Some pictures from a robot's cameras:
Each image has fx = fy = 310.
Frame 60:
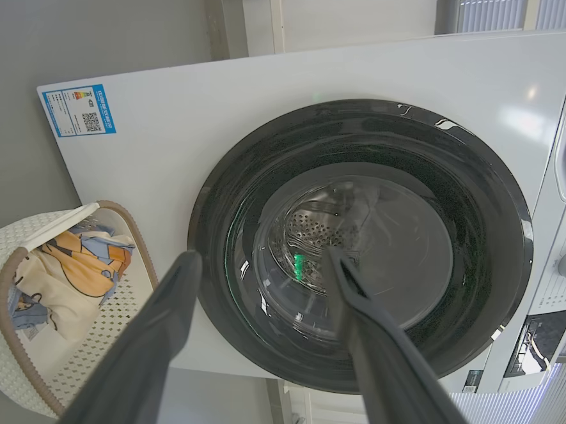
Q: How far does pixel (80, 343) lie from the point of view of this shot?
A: 50.0cm
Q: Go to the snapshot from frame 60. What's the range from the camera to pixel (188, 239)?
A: 44.4cm
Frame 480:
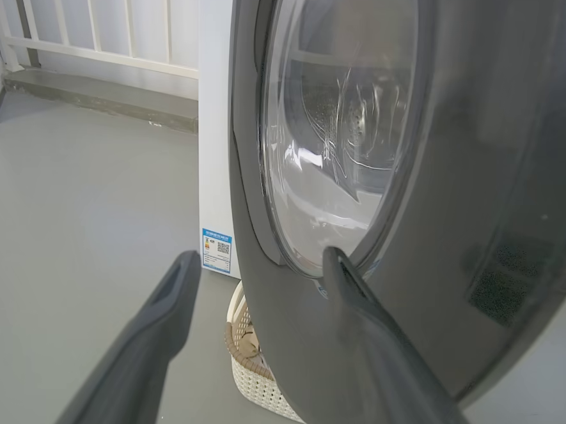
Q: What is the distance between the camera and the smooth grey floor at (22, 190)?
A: 82.7cm
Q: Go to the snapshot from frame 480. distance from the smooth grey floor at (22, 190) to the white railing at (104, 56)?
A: 72.5cm
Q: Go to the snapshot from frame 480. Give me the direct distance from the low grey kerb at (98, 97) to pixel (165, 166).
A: 54.8cm
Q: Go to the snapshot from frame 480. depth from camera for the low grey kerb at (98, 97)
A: 127.5cm
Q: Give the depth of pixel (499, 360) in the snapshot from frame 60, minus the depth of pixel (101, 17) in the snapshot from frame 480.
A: -65.6cm
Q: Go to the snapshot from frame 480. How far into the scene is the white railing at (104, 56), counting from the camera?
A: 124.6cm
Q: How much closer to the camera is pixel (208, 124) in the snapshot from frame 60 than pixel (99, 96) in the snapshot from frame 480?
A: 89.0cm
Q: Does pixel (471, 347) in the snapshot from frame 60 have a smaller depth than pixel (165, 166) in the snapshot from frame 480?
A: Yes
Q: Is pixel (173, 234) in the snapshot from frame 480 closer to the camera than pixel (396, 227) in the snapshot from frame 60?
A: No
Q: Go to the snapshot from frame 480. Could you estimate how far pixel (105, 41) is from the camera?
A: 123.6cm
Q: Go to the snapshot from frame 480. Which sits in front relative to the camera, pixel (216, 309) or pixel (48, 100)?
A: Pixel (216, 309)
